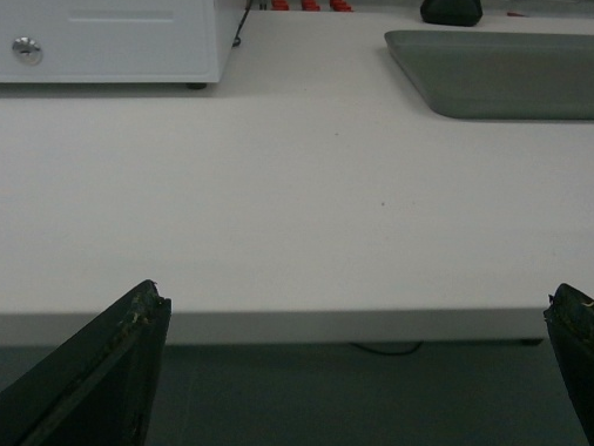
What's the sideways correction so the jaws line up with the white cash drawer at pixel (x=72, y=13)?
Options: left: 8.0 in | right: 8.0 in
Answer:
left: 8.0 in
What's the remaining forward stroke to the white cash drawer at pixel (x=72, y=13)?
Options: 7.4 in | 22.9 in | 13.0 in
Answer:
13.0 in
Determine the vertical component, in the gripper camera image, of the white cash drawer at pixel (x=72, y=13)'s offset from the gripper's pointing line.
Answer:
Up: 0.1 in.
